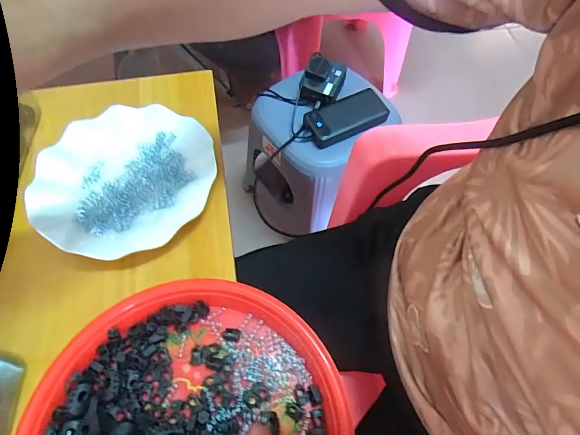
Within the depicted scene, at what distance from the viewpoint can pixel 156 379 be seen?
299 mm

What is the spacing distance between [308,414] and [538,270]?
19.8cm

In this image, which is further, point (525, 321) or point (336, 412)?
point (336, 412)

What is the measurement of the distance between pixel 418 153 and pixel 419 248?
0.576 ft

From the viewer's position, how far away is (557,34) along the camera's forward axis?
190mm

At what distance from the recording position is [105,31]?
0.202 meters

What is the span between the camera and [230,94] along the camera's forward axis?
3.497 ft

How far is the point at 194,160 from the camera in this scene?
38.9 centimetres

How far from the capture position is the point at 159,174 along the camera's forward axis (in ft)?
1.262

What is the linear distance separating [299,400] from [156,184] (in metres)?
0.253

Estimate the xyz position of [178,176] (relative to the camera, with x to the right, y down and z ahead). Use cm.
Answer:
(-12.0, -4.4, 38.3)

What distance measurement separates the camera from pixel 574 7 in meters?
0.177

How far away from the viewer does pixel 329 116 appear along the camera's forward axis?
67.4cm

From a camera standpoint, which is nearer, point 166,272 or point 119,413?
point 119,413

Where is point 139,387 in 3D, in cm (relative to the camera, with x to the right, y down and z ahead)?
(-12.4, 14.0, 29.4)

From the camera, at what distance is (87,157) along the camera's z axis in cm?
39.5

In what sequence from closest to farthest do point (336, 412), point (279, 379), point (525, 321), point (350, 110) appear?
1. point (525, 321)
2. point (336, 412)
3. point (279, 379)
4. point (350, 110)

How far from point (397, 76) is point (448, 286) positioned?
3.441 ft

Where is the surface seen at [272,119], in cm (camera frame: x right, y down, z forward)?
(-3.5, -20.5, 74.3)

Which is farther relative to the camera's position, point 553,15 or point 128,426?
point 128,426

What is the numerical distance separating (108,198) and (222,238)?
0.422 ft

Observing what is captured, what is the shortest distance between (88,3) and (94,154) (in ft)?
0.780

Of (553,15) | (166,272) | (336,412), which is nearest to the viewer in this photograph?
(553,15)
